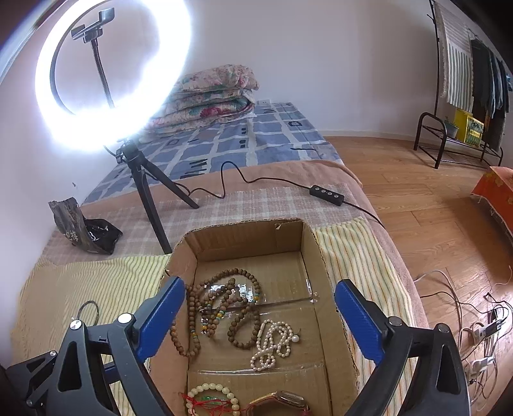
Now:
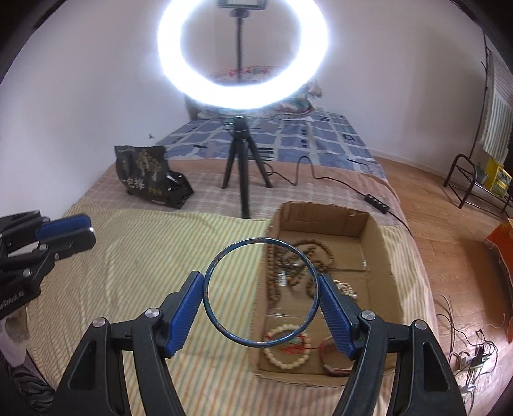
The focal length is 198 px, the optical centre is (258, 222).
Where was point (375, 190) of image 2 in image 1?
[325, 177]
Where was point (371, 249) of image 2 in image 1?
[313, 268]
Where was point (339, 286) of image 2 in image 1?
[272, 328]
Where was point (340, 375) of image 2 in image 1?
out of view
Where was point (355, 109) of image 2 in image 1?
[302, 93]
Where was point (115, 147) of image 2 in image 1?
[49, 203]
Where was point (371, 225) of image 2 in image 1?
[306, 234]
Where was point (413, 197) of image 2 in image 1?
[383, 169]
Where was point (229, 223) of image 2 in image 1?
[148, 264]
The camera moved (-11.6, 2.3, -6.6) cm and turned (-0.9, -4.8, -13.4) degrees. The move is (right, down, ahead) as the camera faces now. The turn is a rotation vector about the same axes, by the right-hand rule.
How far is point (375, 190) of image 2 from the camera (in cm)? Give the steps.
Match in image 1: (325, 177)
Lens distortion: too large to triangulate
Estimated depth: about 46.9 cm
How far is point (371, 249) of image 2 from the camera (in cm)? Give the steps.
Match in image 1: (313, 268)
Lens distortion: too large to triangulate
Estimated depth: about 28.1 cm
